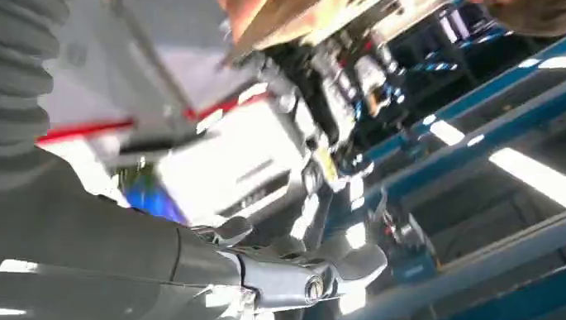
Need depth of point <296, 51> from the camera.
approx. 2174 mm
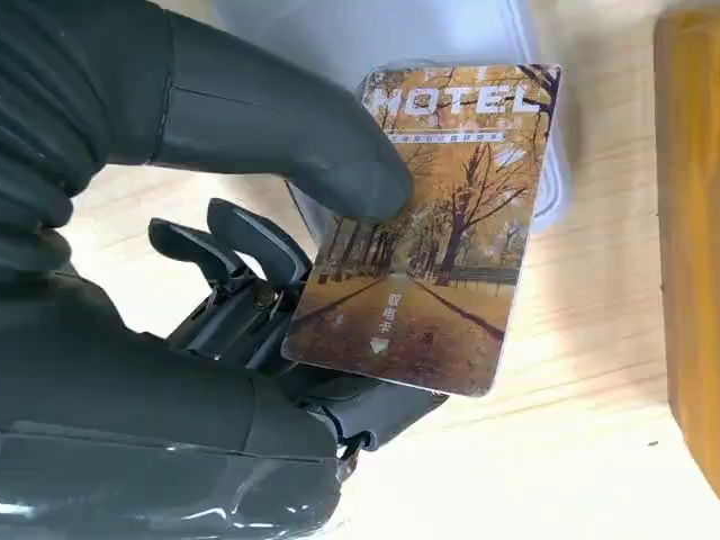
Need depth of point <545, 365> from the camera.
approx. 213 mm
